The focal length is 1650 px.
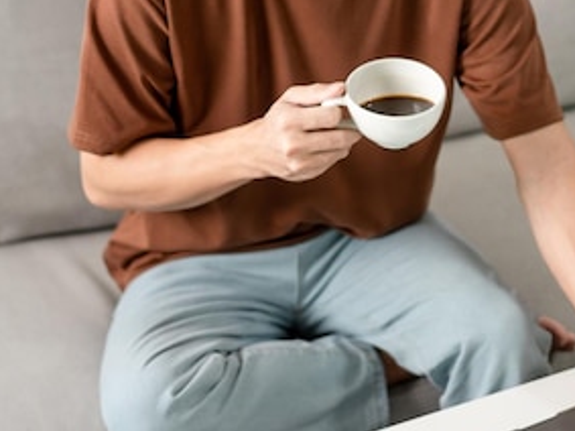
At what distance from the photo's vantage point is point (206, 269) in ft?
6.48

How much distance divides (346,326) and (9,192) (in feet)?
1.93

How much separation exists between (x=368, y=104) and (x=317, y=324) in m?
0.49

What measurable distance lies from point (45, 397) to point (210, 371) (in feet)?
0.78

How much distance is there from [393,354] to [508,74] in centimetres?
35

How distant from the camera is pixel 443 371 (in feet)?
6.23

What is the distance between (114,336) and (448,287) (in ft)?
1.31

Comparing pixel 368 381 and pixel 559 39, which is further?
pixel 559 39

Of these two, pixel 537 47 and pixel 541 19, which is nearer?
pixel 537 47

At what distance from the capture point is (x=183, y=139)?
190 centimetres

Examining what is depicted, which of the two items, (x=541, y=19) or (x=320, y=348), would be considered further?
(x=541, y=19)

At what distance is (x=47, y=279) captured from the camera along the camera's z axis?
2.22 meters

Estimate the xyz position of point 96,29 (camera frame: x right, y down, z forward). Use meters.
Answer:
(-0.21, -0.21, 1.82)

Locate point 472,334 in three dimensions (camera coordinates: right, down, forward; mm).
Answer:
(208, 134, 1864)

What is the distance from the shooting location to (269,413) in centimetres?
184

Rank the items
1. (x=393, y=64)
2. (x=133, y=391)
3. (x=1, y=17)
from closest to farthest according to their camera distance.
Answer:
(x=393, y=64) < (x=133, y=391) < (x=1, y=17)

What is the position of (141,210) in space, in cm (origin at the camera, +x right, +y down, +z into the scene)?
(-17, -1, 193)

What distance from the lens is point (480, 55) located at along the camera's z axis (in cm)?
189

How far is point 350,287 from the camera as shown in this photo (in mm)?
1969

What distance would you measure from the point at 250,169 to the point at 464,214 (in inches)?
25.5

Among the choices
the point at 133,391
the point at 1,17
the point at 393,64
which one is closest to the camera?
the point at 393,64

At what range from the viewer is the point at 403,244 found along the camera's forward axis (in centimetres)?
200

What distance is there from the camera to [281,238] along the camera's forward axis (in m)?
2.00
